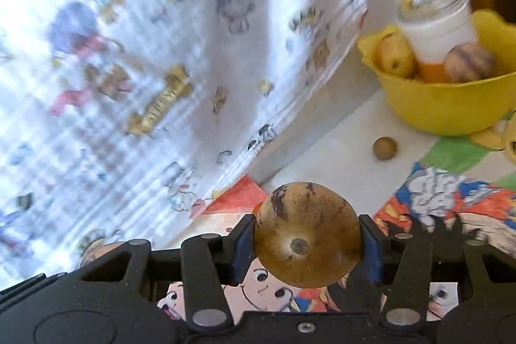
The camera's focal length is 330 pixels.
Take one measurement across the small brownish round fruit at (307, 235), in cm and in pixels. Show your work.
True size ≈ 4.4 cm
Opposite edges: (307, 183), (307, 288)
Apparent size = 288 - 183 = 105 px
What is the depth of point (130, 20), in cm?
21.4
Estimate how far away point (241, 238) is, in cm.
11.4
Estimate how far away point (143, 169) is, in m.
0.262
